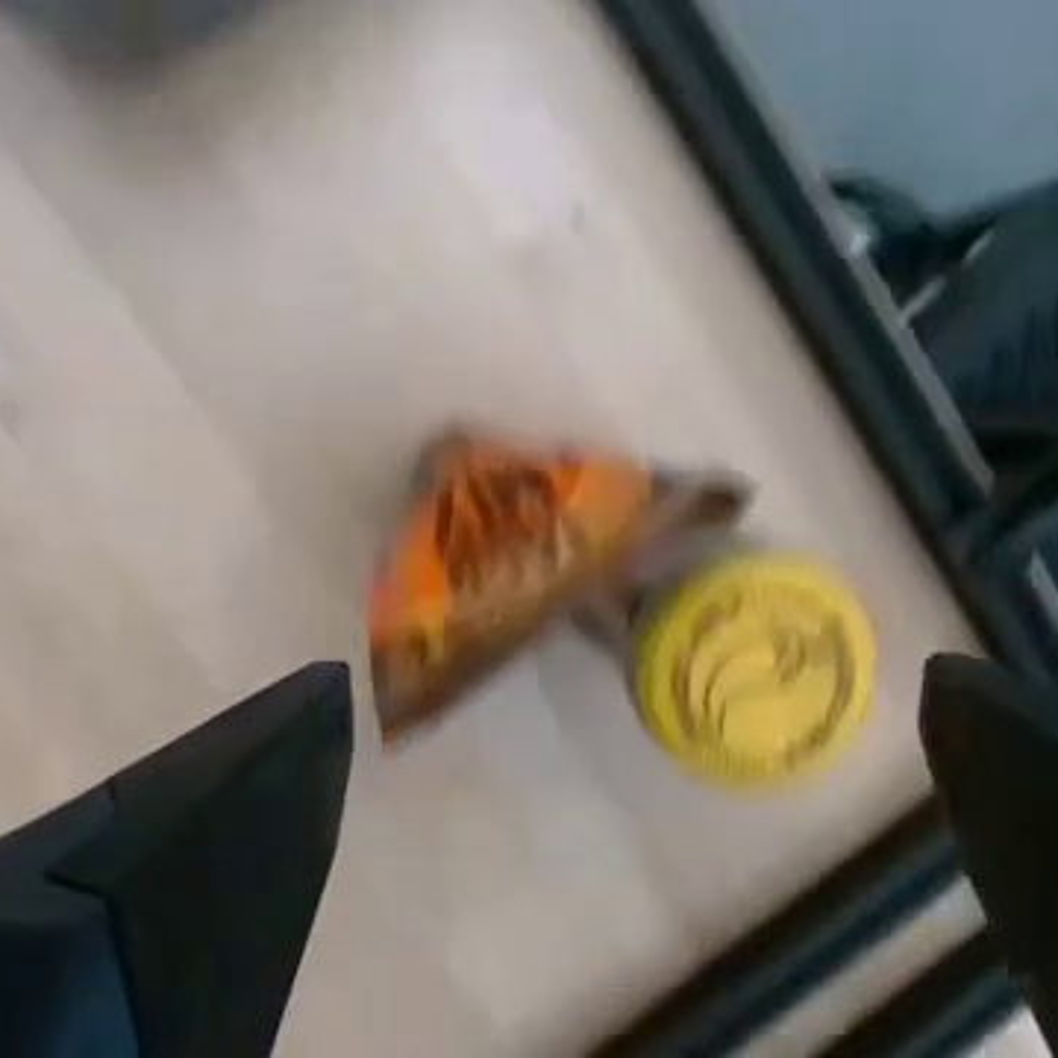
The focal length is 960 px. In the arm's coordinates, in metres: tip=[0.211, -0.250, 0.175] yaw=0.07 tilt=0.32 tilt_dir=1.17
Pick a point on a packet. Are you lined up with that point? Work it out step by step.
Packet: pixel (495, 559)
Where the gripper would land: (546, 607)
Error right in the image ≈ -0.006 m
Error up in the image ≈ 0.005 m
Image right, in the arm's axes = (cos(yaw), sin(yaw)) = (cos(0.07), sin(0.07)) = (0.998, 0.070)
Image up, in the arm's axes = (-sin(yaw), cos(yaw)) = (-0.070, 0.998)
Move = error right × image right + error up × image up = -0.006 × (0.998, 0.070) + 0.005 × (-0.070, 0.998) = (-0.006, 0.005) m
Target = tip + move = (0.211, -0.250) + (-0.006, 0.005) = (0.205, -0.245) m
Length of the move = √((-0.006)² + 0.005²) = 0.008 m
Lined up (within 0.02 m)? 0.008 < 0.02, so yes
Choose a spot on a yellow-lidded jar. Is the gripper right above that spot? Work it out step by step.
Yellow-lidded jar: pixel (750, 668)
Where the gripper would land: (546, 607)
Error right in the image ≈ 0.042 m
Error up in the image ≈ -0.014 m
Image right, in the arm's axes = (cos(yaw), sin(yaw)) = (cos(0.07), sin(0.07)) = (0.998, 0.070)
Image up, in the arm's axes = (-sin(yaw), cos(yaw)) = (-0.070, 0.998)
Move = error right × image right + error up × image up = 0.042 × (0.998, 0.070) + (-0.014) × (-0.070, 0.998) = (0.043, -0.011) m
Target = tip + move = (0.211, -0.250) + (0.043, -0.011) = (0.254, -0.261) m
Length of the move = √(0.043² + (-0.011)²) = 0.044 m
Lined up (within 0.02 m)? 0.044 ≥ 0.02, so no
